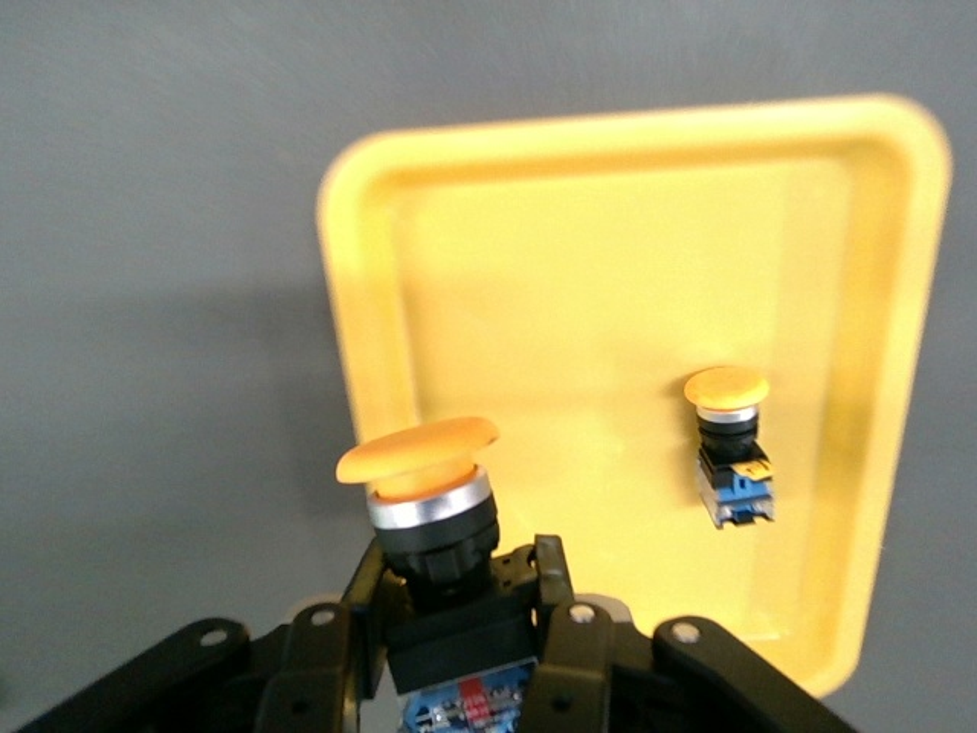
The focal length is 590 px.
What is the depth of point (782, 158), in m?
0.27
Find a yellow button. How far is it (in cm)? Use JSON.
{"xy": [412, 464], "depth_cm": 13.7}
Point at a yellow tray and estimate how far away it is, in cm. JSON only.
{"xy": [535, 275], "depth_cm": 29.3}
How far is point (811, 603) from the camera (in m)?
0.35
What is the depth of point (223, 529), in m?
0.36
